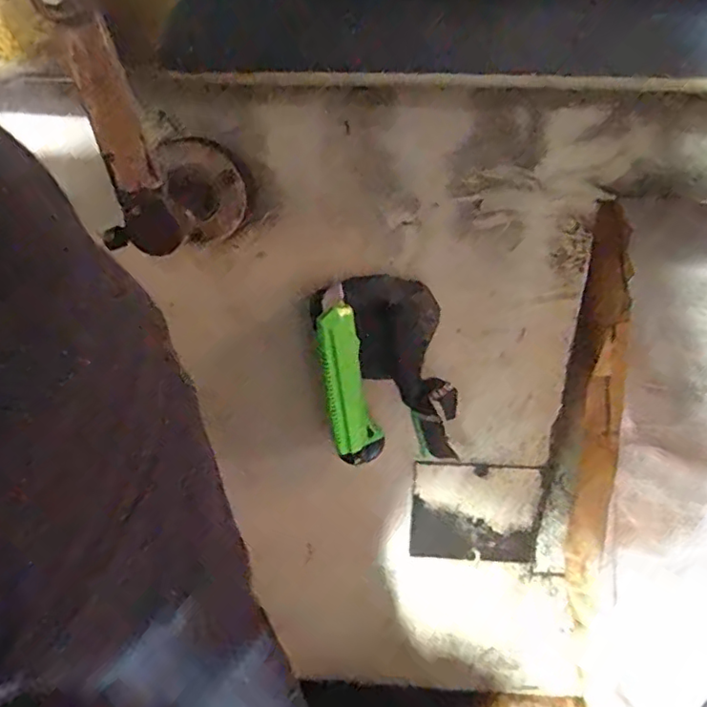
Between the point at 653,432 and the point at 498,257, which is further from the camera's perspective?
the point at 653,432

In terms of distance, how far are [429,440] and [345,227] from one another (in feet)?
0.583

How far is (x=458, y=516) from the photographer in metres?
0.576

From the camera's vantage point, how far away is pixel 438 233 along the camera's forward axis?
0.453m

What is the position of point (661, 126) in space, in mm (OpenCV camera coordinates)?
(207, -153, 392)

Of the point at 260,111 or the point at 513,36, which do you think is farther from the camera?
the point at 260,111

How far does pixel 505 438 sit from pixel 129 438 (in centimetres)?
38.1

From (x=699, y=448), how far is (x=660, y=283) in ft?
0.764

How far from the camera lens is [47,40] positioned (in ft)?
1.114

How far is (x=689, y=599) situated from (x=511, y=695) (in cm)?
23.1

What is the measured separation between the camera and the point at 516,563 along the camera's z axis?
23.88 inches

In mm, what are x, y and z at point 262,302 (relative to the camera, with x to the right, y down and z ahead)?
(-77, -44, 517)

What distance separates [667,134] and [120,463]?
389mm

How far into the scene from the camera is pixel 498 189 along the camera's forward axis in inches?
16.74

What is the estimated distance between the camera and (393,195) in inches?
17.31

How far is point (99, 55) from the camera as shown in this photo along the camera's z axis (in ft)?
1.055

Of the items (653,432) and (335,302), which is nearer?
(335,302)

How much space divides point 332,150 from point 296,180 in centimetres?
4.0

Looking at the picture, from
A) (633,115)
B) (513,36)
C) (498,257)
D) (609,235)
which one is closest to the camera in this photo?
(513,36)

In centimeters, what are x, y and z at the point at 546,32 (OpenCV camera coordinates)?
(9.7, -16.2, 29.4)

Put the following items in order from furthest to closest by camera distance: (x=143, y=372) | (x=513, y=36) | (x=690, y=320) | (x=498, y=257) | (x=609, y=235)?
(x=690, y=320) → (x=609, y=235) → (x=498, y=257) → (x=513, y=36) → (x=143, y=372)

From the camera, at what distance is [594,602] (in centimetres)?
52.7

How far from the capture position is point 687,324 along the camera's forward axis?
0.685 m
